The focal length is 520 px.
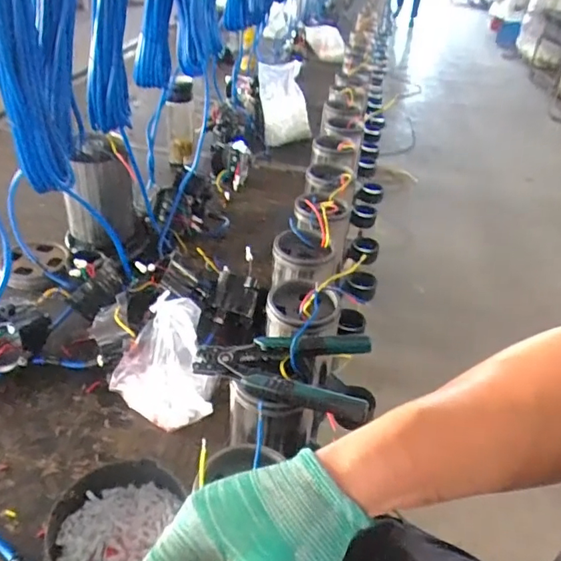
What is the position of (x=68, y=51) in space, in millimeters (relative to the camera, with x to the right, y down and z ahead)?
(-242, -261, 590)

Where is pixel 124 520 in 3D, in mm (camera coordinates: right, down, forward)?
(-172, 265, 571)

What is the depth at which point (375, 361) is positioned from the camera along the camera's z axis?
75.90 inches

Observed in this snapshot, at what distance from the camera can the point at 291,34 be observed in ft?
7.22

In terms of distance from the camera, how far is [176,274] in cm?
82.0

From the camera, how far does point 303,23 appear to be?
89.15 inches

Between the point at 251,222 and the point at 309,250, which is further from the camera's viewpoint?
the point at 251,222

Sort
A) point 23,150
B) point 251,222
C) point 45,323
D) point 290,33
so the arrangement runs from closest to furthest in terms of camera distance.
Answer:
point 23,150
point 45,323
point 251,222
point 290,33

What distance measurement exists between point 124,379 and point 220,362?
9.54 inches

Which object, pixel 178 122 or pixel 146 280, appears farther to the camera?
pixel 178 122

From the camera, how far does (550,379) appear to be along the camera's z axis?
0.34 metres

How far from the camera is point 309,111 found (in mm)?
1520

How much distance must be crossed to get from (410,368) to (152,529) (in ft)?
5.12

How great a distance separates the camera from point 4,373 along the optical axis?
0.73 m

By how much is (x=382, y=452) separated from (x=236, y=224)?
86.5 cm

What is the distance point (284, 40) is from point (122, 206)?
1552mm

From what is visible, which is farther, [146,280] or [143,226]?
[143,226]

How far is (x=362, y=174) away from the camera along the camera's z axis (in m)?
1.34

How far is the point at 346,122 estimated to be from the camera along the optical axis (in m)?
1.15

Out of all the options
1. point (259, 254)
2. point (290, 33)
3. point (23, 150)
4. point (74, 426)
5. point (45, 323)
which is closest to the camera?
point (23, 150)

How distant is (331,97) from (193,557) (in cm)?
118.6

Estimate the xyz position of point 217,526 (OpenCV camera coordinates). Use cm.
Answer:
(-3.5, 13.6, 28.7)

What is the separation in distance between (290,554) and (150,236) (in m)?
0.79
